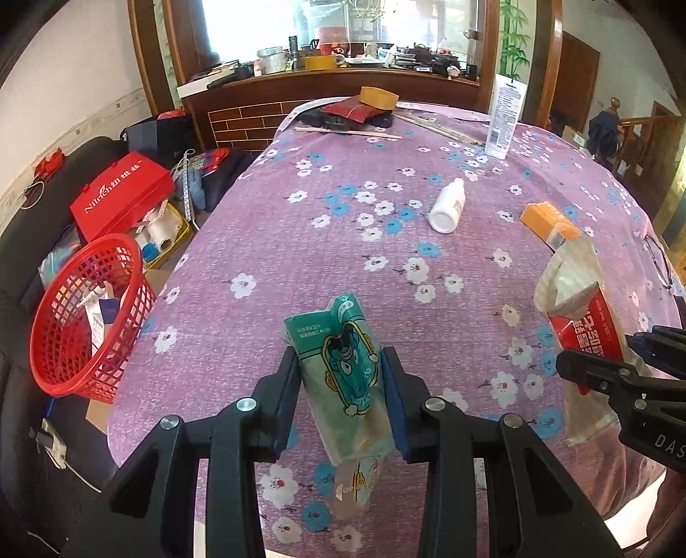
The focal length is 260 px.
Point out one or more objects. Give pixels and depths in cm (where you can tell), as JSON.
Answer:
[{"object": "green snack wrapper", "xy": [343, 369], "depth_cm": 11.3}, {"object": "red mesh basket", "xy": [86, 318]}, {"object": "purple flowered tablecloth", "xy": [300, 241], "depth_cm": 25.3}]

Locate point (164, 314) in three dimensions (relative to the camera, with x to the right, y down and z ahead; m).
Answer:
(-0.160, 0.026, 0.199)

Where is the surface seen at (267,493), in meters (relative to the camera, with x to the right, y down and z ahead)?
(-0.044, 0.123, 0.116)

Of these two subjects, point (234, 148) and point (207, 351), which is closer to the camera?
point (207, 351)

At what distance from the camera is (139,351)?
176mm

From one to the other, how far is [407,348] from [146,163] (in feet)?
3.244

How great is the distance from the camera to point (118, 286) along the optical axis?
0.871 feet

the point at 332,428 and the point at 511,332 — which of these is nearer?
the point at 332,428

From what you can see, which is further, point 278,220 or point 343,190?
point 343,190

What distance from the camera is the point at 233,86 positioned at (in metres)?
0.747

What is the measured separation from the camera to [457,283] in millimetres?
215

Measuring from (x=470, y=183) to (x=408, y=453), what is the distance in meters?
0.353

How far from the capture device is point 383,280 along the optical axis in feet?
0.720

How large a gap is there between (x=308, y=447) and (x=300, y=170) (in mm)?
332

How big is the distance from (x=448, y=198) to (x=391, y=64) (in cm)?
77.8

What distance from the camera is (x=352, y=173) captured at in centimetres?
33.2

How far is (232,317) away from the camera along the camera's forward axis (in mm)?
200

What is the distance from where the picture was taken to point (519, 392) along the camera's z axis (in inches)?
5.89
